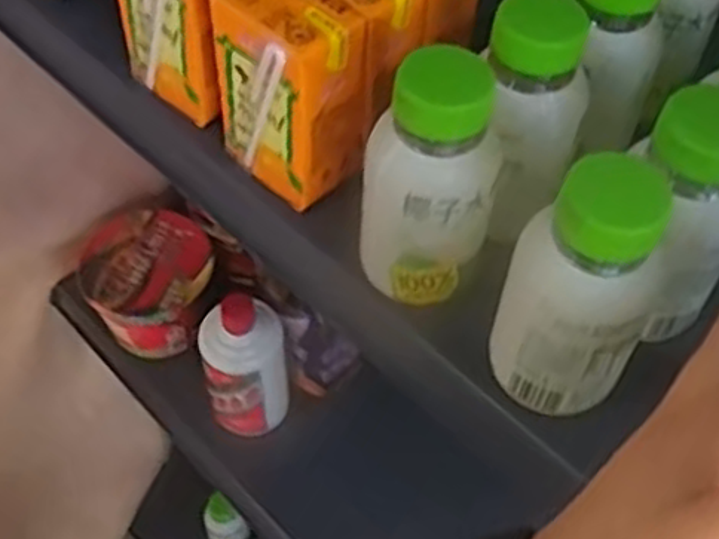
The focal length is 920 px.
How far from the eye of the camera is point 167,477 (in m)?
1.347

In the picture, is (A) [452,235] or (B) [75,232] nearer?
(A) [452,235]

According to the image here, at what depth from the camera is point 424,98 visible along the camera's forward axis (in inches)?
14.18

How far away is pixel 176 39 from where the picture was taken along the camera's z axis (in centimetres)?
48.2

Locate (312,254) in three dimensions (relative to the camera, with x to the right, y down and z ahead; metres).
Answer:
(-0.025, -0.009, 0.514)

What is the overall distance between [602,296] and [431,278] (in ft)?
0.319

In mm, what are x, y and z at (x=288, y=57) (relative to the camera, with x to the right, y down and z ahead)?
(-31, -95, 406)

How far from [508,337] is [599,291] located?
0.178 feet

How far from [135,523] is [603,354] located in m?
1.106

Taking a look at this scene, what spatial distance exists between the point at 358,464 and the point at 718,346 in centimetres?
88.3

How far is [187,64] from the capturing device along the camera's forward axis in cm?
48.6

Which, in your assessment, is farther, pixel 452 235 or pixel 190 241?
pixel 190 241

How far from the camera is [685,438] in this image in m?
0.290

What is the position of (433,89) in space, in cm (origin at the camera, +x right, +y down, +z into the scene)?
(3.0, -7.1, 36.0)

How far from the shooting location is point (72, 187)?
37.25 inches

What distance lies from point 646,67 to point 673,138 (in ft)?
0.317

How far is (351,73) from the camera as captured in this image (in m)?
0.433

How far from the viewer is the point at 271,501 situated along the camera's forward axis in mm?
1165

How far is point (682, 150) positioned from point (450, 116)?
9.2 centimetres

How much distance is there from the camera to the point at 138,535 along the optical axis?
4.404 feet
